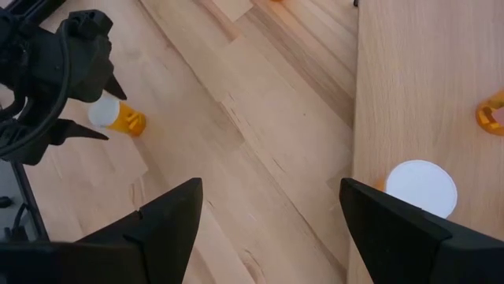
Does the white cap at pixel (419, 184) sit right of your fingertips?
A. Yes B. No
A
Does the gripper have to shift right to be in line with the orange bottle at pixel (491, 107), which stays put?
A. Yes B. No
A
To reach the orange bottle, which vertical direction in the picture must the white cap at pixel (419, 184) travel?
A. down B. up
B
